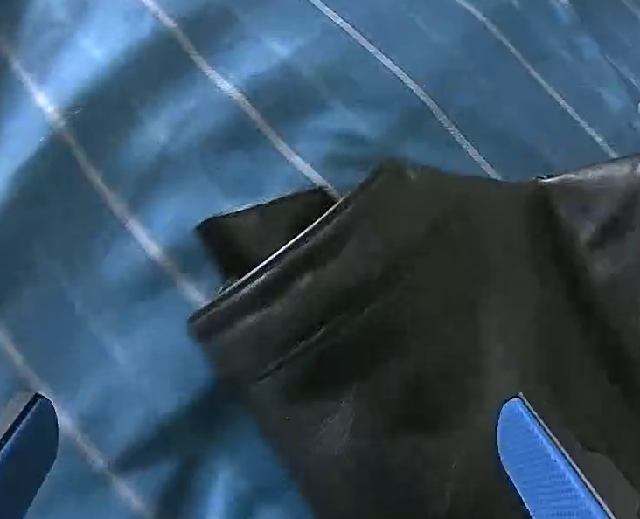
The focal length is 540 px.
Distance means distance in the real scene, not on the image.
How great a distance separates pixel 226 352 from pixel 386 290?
5.9 cm

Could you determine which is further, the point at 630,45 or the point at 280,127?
the point at 630,45

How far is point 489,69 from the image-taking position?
0.797ft

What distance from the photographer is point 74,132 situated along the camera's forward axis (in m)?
0.200

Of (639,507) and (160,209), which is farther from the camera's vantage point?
(160,209)

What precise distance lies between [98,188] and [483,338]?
0.519ft

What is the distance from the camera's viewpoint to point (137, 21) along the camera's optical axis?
0.220 metres

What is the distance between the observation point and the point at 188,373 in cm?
18.4

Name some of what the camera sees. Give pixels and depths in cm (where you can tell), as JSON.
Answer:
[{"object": "blue striped bedspread", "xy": [184, 36], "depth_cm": 22.2}, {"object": "black garment", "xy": [532, 342]}]

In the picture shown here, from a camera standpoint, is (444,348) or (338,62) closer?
(444,348)

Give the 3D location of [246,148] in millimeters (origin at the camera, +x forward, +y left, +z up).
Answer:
(212, 29, 45)

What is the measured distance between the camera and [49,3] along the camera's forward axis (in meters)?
0.216

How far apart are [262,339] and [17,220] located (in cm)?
10.8

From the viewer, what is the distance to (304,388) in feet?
0.588

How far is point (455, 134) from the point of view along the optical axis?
0.229 meters

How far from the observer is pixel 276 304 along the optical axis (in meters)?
0.178

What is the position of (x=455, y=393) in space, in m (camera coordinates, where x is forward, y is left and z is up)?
(0.183, -0.049, -0.048)

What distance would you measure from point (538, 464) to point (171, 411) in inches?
5.07
